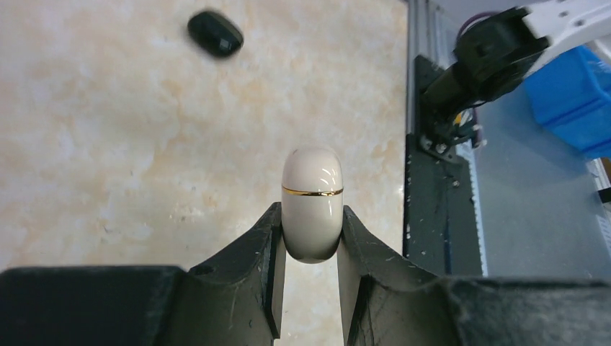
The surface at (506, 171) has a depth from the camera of 0.51 metres.
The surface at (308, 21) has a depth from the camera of 0.43 metres.
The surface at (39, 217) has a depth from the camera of 0.20 metres.
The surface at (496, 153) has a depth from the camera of 0.52 metres.
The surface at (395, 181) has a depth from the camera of 0.38 metres.
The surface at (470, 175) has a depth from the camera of 0.45 metres.
